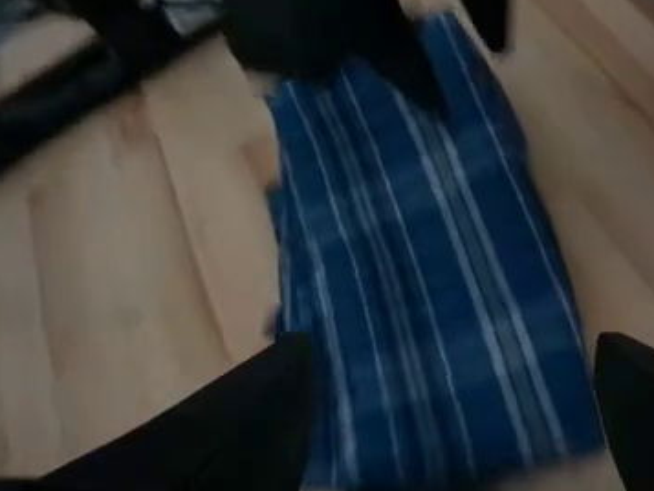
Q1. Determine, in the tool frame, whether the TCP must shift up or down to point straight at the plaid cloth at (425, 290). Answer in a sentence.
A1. For pointing at the plaid cloth at (425, 290), the required vertical shift in the end effector's frame is down.

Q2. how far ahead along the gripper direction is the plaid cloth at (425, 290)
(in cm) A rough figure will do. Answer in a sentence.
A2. Moving straight along its axis, the tool tip reaches the level of the plaid cloth at (425, 290) after 24 cm.

